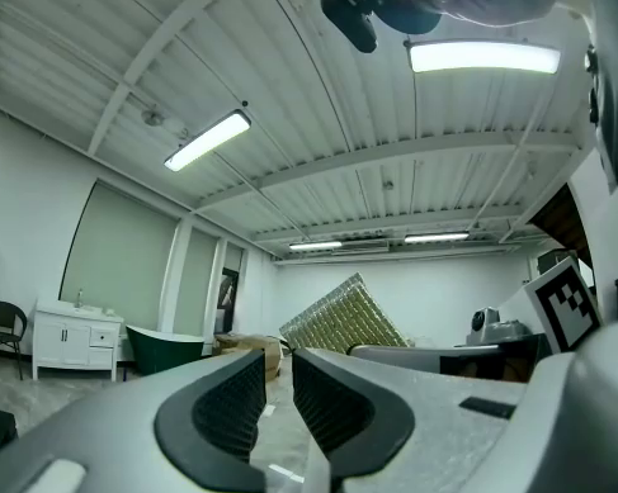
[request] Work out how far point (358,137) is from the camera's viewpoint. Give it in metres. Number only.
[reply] 1.887
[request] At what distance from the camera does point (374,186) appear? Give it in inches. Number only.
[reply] 106.7
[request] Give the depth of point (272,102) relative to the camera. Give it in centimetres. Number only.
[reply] 149.1
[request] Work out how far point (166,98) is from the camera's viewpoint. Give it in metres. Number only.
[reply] 1.238
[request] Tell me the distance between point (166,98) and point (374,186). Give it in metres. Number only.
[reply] 2.744
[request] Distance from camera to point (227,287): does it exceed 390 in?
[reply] no
